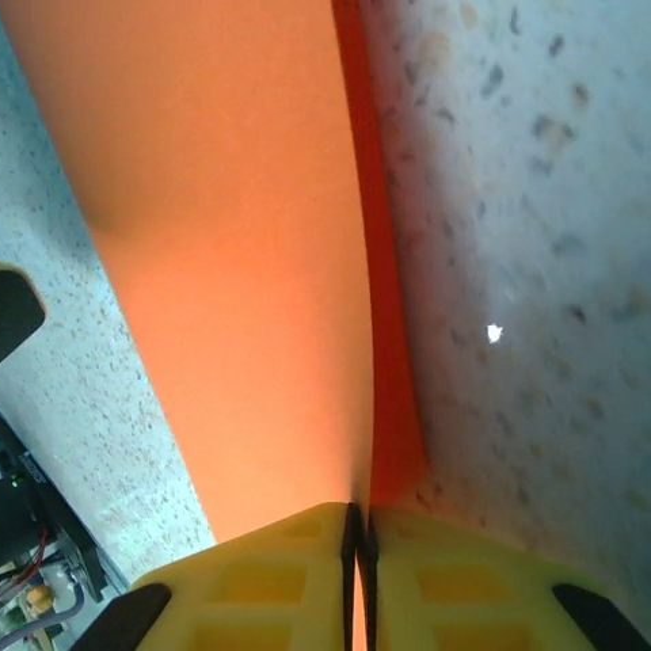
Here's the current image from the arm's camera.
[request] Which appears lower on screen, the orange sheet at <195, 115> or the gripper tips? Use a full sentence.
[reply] The gripper tips are lower in the picture.
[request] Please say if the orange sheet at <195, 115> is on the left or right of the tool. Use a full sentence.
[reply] Relative to my fingers, the orange sheet at <195, 115> is on my left.
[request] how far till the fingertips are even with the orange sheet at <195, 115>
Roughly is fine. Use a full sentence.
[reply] The approach-axis offset between the TCP and the orange sheet at <195, 115> is 3 centimetres.
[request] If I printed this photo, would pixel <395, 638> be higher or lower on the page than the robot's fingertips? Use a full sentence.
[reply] In the photo, pixel <395, 638> appears lower than the robot's fingertips.
